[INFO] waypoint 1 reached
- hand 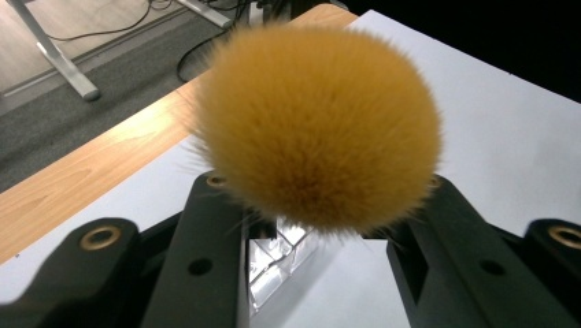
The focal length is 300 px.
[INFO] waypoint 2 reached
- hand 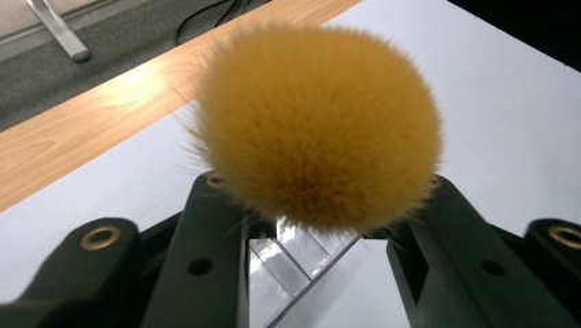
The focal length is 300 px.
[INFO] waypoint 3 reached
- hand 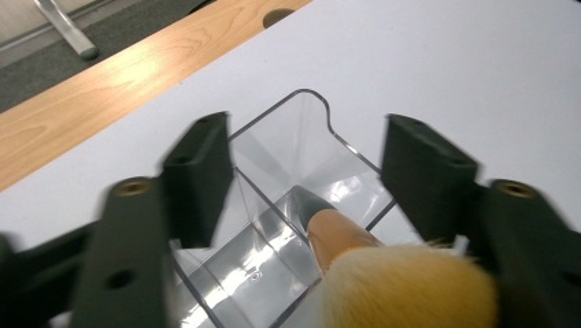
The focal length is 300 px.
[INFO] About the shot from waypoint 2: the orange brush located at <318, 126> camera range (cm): 5
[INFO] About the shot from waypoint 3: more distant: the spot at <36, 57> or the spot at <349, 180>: spot at <36, 57>
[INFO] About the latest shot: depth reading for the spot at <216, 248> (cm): 19
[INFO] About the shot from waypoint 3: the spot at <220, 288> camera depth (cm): 18
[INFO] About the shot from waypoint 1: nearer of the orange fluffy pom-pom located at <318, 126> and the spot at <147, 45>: orange fluffy pom-pom located at <318, 126>
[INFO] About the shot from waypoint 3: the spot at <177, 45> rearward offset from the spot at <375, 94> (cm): 5
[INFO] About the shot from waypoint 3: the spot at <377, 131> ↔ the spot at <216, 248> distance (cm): 15
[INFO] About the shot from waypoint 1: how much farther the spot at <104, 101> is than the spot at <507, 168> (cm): 93
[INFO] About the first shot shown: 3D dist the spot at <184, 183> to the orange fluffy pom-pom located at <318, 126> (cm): 29
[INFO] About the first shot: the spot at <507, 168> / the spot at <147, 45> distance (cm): 165
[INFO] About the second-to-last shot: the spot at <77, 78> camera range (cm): 113
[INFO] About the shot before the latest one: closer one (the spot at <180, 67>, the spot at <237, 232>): spot at <237, 232>
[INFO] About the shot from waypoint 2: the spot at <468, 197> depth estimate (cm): 27
